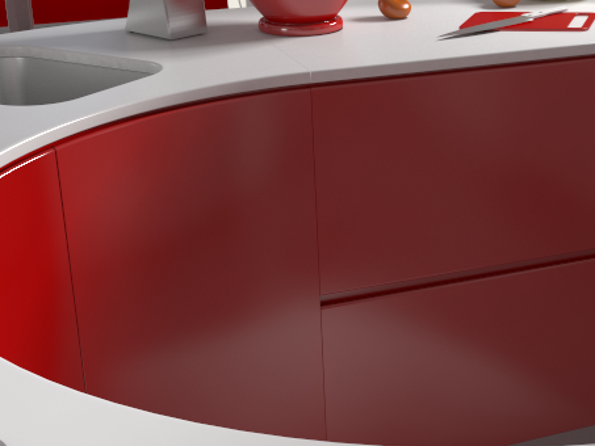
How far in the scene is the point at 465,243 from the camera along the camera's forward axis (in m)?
2.07

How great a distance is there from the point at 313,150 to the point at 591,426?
91 centimetres

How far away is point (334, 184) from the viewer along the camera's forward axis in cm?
196

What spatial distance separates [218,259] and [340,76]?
0.36 meters

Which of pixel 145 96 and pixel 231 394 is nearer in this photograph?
pixel 145 96

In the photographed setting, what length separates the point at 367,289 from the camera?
81.2 inches

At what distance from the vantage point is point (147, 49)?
2.08 metres

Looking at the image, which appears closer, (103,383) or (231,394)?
(103,383)

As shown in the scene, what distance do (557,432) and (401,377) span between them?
39 centimetres

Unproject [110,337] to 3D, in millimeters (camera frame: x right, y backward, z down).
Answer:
(-278, -1793, 173)

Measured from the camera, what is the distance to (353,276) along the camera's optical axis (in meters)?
2.03

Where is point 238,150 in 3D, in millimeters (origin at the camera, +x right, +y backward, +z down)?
(-93, -1877, -116)

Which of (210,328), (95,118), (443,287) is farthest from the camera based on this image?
(443,287)

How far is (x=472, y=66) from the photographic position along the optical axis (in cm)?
196

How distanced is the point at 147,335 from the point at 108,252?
17 cm

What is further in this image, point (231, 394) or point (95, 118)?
point (231, 394)

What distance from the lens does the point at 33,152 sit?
1.62 metres

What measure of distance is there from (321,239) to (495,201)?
33 centimetres

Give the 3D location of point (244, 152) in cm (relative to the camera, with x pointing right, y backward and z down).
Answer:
(-8, -188, -11)

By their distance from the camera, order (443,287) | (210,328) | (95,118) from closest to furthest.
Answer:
(95,118) → (210,328) → (443,287)

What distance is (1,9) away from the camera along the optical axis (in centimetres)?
649

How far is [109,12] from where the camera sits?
6.65 metres

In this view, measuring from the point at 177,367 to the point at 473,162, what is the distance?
2.02ft
